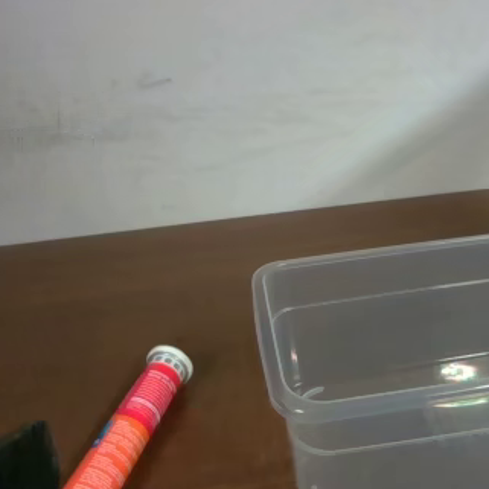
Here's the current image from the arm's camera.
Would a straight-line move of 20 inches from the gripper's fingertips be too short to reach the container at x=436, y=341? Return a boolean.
false

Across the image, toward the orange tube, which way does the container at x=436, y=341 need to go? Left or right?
left

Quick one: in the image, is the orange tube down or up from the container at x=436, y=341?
down

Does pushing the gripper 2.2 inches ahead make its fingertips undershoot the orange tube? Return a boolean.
true

